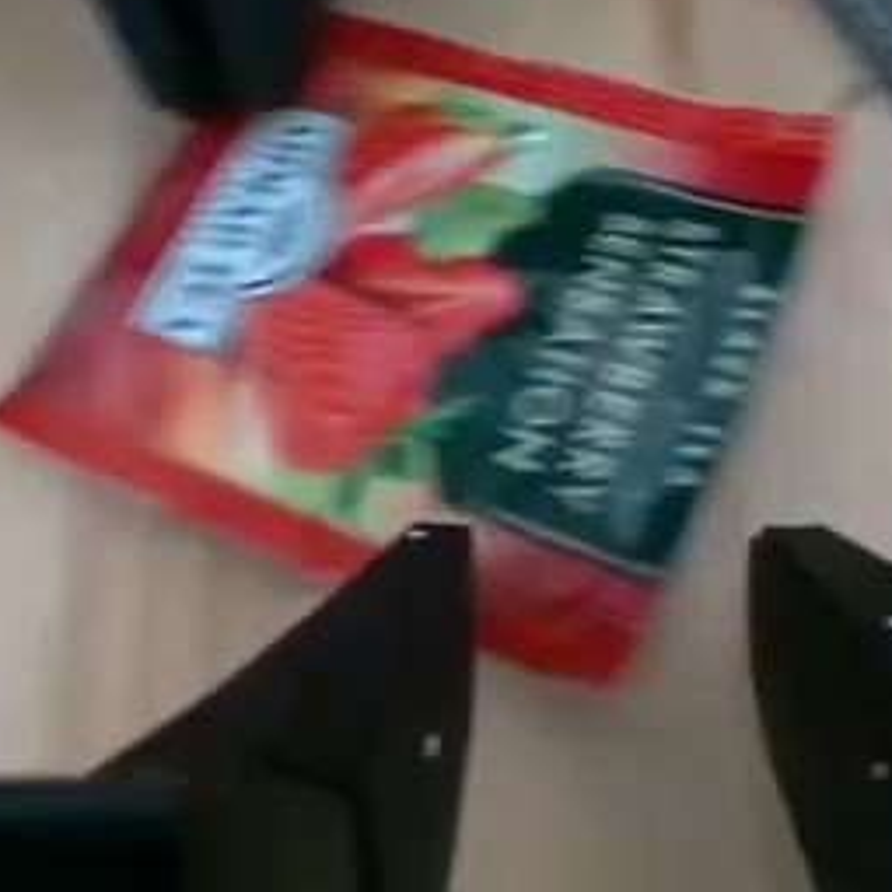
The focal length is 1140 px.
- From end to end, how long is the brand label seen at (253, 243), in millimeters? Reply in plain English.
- The true length of the brand label seen at (253, 243), not its pixel size, is 33 millimetres.
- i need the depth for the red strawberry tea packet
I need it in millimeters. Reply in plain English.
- The red strawberry tea packet appears at a camera distance of 129 millimetres.
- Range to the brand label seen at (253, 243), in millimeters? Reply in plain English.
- Measured from the camera, the brand label seen at (253, 243) is 135 millimetres away.
